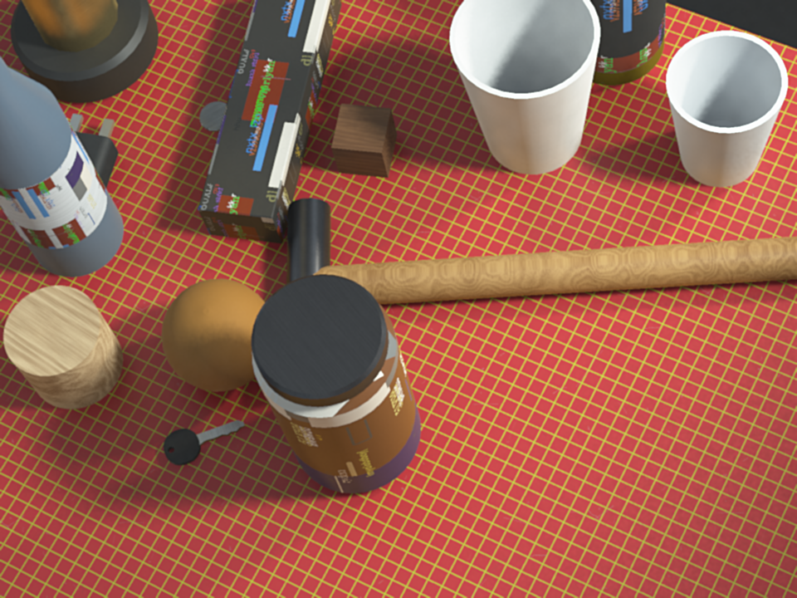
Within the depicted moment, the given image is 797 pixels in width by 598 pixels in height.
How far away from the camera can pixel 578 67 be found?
105.9 cm

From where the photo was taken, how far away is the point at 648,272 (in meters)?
1.026

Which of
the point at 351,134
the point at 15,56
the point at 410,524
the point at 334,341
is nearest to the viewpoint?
the point at 334,341

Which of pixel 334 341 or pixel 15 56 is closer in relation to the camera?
pixel 334 341

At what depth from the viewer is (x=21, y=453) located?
105.0cm

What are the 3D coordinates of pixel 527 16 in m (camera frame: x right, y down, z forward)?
(0.078, -0.170, 1.048)

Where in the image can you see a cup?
[725,98]

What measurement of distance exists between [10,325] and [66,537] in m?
0.129

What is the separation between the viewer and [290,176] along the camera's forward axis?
1.089m

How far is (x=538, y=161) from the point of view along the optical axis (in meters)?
1.070

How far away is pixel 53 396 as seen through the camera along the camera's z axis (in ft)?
3.420

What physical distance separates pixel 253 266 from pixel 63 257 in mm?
117

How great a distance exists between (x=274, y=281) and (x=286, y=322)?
0.586ft

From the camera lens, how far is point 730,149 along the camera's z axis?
101.4cm

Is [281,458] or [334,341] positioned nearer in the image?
[334,341]

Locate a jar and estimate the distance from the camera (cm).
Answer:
(336,382), 88.5 cm

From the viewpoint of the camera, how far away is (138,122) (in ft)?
3.743

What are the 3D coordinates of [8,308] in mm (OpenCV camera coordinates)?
(-244, 6, 1093)

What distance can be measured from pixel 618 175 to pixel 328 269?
19.0 centimetres
